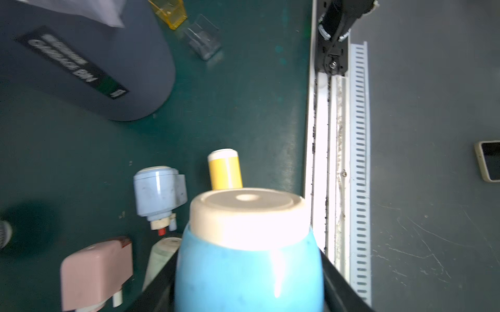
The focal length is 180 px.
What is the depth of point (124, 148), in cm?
33.9
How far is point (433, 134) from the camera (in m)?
0.366
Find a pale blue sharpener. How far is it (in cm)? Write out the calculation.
Location: (159, 188)
Edge pixels: (157, 166), (164, 227)
Span in pixels = √((164 − 157)² + (227 − 166)²) = 61 px
Actual span ≈ 8.5 cm
Distance from the camera = focal length × actual span ÷ span in pixels = 180 × 8.5 ÷ 61 = 25.1 cm
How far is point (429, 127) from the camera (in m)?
0.368
